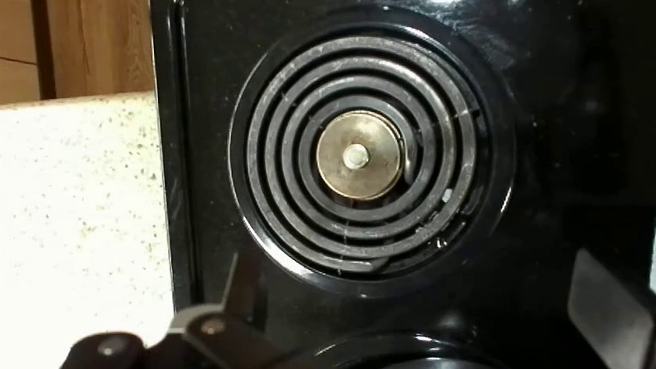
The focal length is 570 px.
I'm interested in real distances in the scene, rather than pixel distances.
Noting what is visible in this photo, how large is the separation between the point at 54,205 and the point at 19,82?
0.979 metres

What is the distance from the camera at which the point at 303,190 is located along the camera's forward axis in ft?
1.220

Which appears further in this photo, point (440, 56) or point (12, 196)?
point (12, 196)

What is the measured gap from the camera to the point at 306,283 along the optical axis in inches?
15.38

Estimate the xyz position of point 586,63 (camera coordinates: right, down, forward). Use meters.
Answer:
(0.149, -0.069, 0.337)

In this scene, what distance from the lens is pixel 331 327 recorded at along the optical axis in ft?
1.276

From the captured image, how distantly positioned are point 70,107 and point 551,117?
0.384 m

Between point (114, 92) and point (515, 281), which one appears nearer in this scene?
point (515, 281)

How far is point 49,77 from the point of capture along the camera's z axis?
1414 millimetres

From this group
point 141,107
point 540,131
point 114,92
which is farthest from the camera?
point 114,92

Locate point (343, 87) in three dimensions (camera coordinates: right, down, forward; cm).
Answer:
(0.9, -6.0, 36.0)

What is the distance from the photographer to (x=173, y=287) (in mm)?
407

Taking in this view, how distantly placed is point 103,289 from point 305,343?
0.204 metres

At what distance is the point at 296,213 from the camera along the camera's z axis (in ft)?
1.222

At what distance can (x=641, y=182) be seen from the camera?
0.333m

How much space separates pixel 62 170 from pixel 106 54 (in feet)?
3.305

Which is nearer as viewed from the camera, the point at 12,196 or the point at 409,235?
the point at 409,235

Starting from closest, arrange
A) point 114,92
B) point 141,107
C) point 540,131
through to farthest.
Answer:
point 540,131 < point 141,107 < point 114,92

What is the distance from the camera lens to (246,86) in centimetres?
38.5

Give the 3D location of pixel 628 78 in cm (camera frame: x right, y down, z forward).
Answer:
(17.0, -6.0, 33.2)

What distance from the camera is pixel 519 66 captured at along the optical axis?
1.134 ft

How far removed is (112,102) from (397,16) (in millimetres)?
255

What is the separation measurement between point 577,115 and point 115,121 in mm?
352
